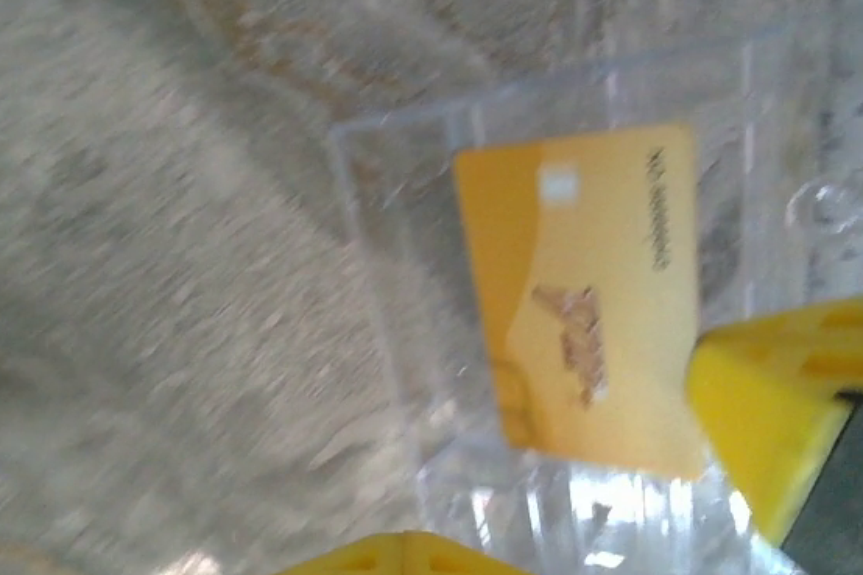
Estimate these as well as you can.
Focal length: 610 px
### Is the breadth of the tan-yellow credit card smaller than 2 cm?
no

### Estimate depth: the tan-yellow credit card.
Relative to the camera, the tan-yellow credit card sits at a depth of 13.8 cm.

